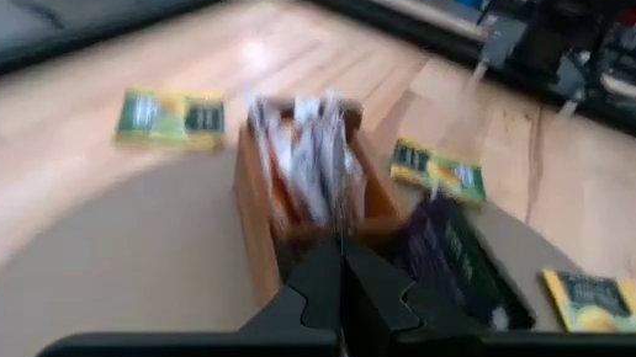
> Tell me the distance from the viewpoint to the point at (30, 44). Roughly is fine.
~30 cm
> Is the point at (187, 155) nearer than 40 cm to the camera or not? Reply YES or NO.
YES
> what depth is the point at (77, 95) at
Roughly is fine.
~30 cm
